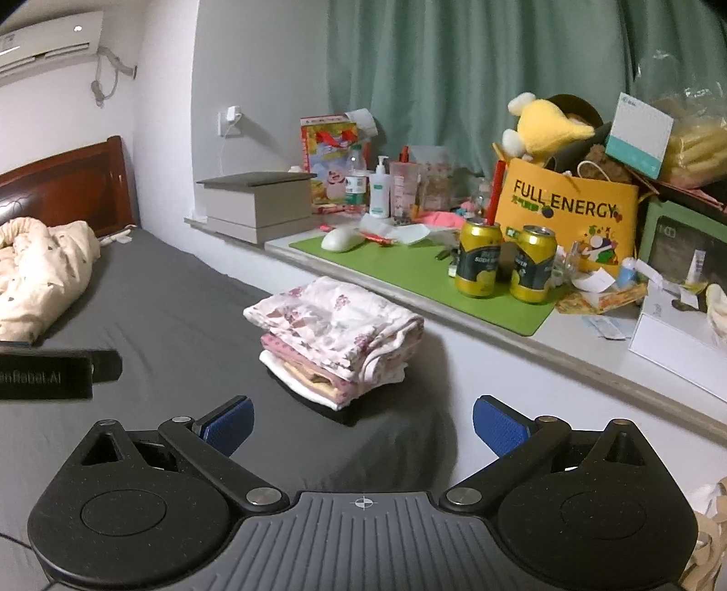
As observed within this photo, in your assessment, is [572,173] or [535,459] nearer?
[535,459]

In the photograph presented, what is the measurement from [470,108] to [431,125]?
0.520 ft

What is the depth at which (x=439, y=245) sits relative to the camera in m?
0.78

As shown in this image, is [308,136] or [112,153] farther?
[112,153]

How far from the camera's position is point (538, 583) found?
3.0cm

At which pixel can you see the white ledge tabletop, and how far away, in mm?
(588, 337), 430 mm

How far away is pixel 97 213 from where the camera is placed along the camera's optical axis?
4.953ft

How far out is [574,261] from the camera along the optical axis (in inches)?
24.32

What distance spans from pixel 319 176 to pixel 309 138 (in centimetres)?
13.8

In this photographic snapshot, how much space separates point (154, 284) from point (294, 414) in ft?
2.41

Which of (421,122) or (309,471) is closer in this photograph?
(309,471)

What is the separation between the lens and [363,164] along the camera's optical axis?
1033mm

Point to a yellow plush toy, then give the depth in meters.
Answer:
(547, 125), 0.617 meters

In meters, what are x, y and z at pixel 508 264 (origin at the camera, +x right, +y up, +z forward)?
(0.244, 0.055, 0.539)

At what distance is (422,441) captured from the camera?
0.53 metres

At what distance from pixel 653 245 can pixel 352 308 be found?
2.204 ft

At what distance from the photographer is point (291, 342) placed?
526 millimetres

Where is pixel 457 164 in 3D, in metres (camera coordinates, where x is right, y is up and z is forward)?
(0.322, 0.453, 1.087)

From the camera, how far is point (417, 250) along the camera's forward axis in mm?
744
